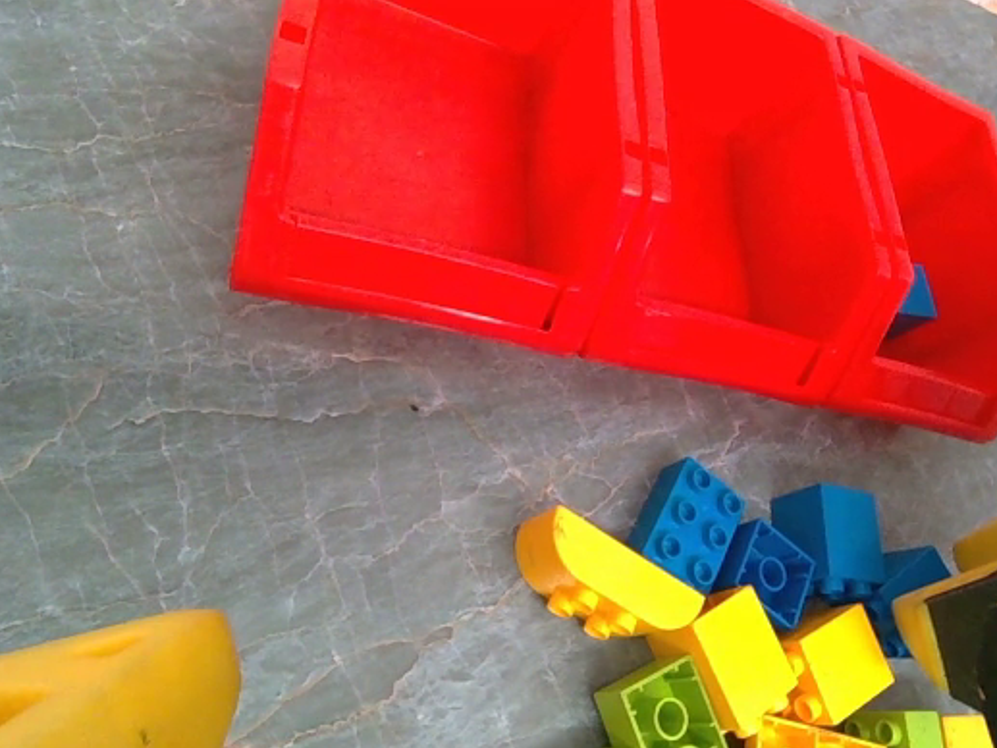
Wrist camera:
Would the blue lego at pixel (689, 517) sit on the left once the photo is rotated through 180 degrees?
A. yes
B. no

A. yes

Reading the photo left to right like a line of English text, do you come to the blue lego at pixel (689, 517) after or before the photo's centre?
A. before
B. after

B. after

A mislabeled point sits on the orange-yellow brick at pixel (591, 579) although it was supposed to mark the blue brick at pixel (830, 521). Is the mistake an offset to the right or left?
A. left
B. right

A. left

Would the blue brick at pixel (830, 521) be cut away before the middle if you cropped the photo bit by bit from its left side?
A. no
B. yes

A. no

